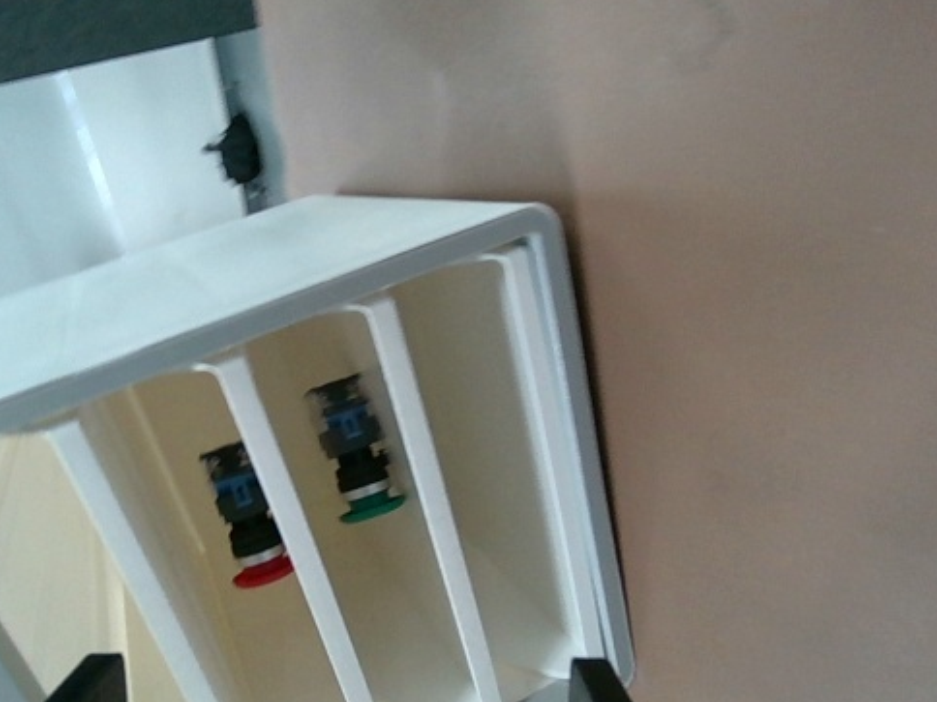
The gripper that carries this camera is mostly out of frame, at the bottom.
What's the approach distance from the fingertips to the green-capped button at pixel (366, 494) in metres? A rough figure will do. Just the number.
0.25
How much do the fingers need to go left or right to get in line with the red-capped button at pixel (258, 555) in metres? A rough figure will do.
left 0.06
